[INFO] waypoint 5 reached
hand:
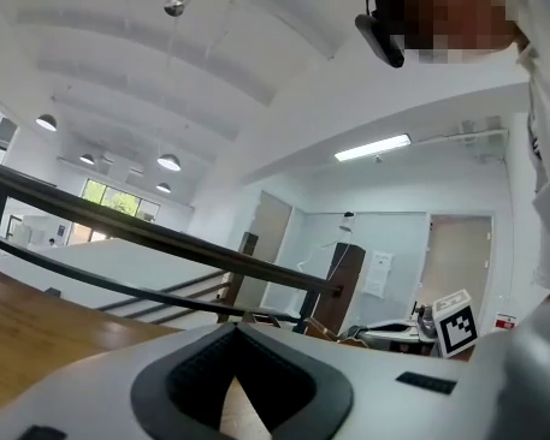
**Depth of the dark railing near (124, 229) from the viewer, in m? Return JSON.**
{"value_m": 0.43}

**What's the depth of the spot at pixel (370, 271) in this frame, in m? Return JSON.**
{"value_m": 2.87}

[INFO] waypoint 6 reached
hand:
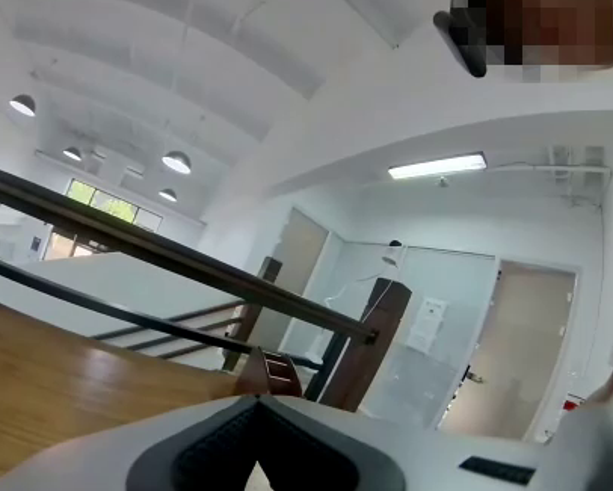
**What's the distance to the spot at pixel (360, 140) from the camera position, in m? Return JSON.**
{"value_m": 1.82}

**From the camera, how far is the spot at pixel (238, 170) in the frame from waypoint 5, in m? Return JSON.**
{"value_m": 3.20}

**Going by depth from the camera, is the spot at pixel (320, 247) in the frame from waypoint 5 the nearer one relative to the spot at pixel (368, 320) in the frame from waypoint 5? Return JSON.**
{"value": false}

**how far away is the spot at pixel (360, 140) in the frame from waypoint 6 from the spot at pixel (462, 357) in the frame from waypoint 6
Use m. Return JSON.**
{"value_m": 2.52}

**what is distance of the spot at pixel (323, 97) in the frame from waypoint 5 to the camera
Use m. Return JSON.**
{"value_m": 1.83}

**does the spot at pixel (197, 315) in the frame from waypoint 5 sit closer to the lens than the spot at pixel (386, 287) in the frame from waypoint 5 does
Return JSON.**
{"value": true}

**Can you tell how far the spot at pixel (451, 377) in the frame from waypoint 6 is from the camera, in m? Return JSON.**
{"value_m": 2.25}

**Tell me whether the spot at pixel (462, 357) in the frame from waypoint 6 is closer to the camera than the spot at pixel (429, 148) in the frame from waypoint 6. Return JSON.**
{"value": false}

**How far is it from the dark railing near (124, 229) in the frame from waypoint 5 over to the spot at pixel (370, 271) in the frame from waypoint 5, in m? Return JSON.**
{"value_m": 3.27}

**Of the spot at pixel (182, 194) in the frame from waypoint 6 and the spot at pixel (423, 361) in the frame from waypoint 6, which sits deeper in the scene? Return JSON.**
{"value": "spot at pixel (182, 194) in the frame from waypoint 6"}

